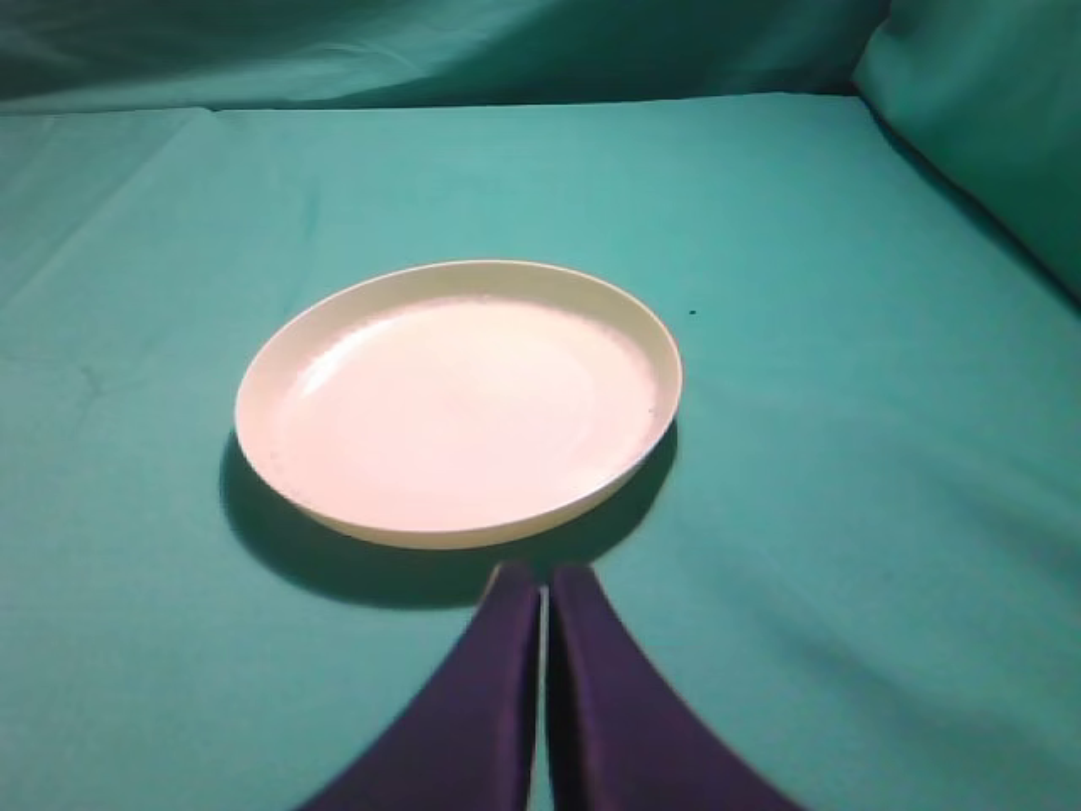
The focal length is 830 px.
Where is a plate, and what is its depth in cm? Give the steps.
Pixel: (458, 397)
Edges: (235, 404), (678, 404)
Apparent size = 678 − 235 = 443 px
Real size ≈ 17.7 cm
Depth = focal length × real size ÷ apparent size = 830 × 17.7 ÷ 443 = 33.2 cm
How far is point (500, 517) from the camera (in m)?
0.303
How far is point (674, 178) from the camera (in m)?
0.541
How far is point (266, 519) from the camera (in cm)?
31.1
